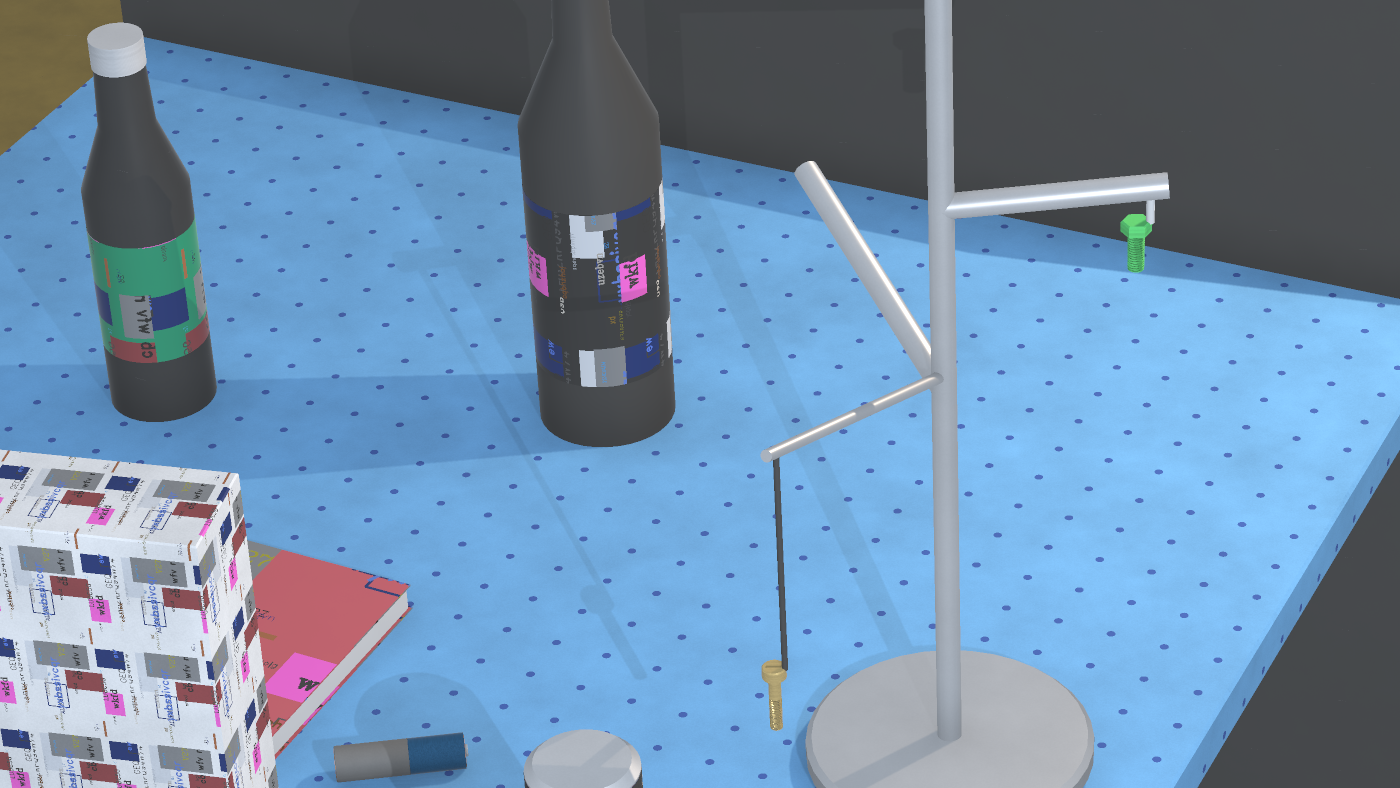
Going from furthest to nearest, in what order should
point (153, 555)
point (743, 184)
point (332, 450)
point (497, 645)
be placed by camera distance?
point (743, 184) > point (332, 450) > point (497, 645) > point (153, 555)

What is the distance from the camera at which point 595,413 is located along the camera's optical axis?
235.0cm

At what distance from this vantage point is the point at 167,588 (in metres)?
1.830

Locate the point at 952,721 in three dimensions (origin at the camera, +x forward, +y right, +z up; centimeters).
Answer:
(210.3, 12.4, -16.1)

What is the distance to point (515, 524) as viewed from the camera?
2304mm

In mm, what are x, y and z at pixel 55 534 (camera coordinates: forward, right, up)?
(1828, -276, -60)

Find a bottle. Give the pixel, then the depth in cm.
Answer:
(143, 243), 233.7 cm

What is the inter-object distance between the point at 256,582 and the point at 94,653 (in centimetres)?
38.5

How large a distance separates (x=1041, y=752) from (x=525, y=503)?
0.363 m

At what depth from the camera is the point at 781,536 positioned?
1890 millimetres

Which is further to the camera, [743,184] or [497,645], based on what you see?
[743,184]

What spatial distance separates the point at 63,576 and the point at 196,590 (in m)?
0.061

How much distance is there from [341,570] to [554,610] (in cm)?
11.5

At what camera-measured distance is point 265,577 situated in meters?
2.248

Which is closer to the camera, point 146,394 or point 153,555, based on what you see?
point 153,555

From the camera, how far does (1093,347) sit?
242.3 centimetres

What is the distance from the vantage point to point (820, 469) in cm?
233.5

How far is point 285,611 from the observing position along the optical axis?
2222mm
